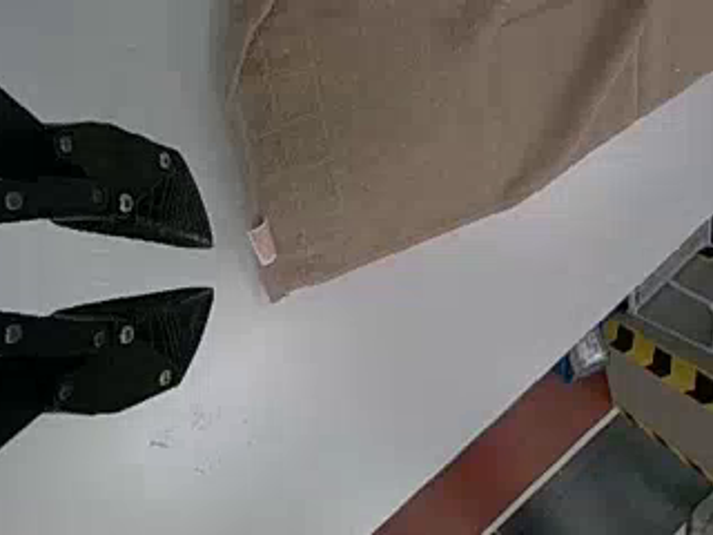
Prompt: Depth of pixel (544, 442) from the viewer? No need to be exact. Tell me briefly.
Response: Depth: 2.58 metres.

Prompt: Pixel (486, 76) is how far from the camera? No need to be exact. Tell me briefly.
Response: Roughly 0.36 metres.

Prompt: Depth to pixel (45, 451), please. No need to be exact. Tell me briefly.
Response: 0.33 metres or so.

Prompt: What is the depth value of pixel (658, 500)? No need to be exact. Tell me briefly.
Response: Maybe 3.94 metres.

